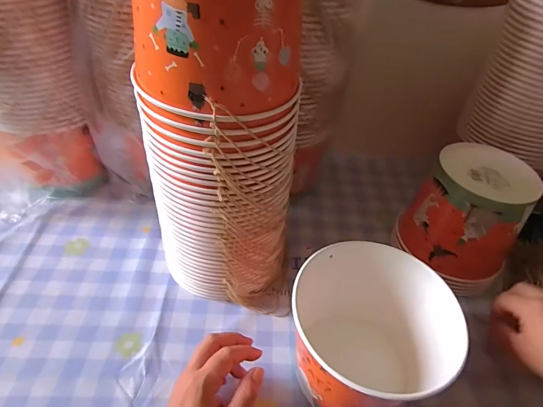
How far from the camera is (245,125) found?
31.2 cm

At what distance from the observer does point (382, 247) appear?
1.310 feet

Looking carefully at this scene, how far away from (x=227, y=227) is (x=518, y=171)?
1.299 feet

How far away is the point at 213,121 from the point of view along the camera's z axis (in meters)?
0.30

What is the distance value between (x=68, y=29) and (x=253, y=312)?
0.42 meters

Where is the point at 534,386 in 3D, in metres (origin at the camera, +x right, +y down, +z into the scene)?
(0.322, 0.224, 0.431)

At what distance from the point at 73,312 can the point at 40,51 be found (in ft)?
1.08

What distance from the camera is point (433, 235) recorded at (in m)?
0.49

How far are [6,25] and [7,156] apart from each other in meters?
0.20

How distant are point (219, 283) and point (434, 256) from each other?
298mm

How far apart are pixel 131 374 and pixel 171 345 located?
5.0 centimetres

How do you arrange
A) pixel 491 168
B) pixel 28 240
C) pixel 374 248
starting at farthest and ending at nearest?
pixel 28 240 > pixel 491 168 > pixel 374 248

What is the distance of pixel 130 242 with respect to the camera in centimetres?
55.5

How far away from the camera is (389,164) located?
0.76 metres

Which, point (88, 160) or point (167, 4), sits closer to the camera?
point (167, 4)

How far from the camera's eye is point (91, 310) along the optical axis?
1.528ft

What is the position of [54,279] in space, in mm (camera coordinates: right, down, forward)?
(-291, 102, 499)

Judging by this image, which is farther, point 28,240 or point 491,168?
point 28,240

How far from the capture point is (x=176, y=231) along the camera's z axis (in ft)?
1.40

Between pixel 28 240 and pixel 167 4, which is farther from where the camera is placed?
pixel 28 240

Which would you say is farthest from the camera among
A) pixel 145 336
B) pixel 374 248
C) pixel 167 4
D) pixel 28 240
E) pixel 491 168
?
pixel 28 240

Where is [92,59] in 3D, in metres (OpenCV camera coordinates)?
(-0.224, -0.181, 0.464)

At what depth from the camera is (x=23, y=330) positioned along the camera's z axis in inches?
17.41
